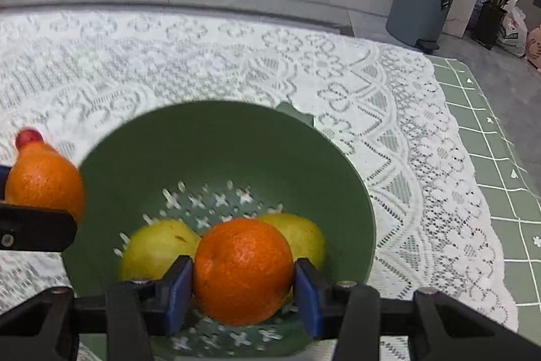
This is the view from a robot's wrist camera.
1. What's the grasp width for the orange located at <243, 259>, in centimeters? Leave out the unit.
3.6
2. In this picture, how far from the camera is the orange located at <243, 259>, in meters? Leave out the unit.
0.128
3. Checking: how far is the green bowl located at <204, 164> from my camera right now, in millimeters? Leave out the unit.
317
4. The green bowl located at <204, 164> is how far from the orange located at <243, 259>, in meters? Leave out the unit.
0.196
